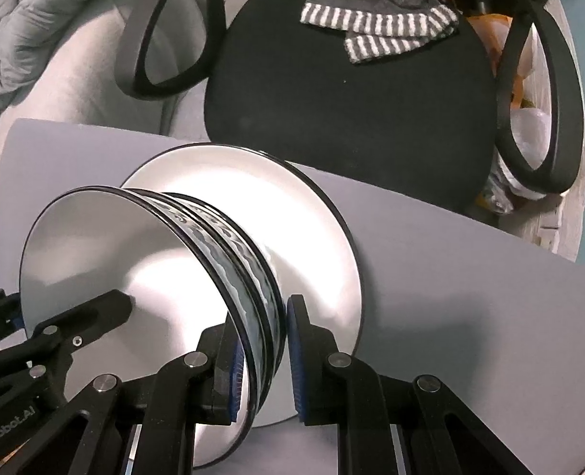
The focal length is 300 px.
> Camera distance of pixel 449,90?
It's roughly 36.6 cm from the lens.
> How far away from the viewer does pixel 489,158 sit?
Roughly 36.4 cm.
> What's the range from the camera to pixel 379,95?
Pixel 379,95 sits about 39.0 cm away.
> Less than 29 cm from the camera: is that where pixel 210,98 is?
No
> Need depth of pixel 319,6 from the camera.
Around 37.2 cm.
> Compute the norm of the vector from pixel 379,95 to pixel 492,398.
My estimate is 40.2 cm.
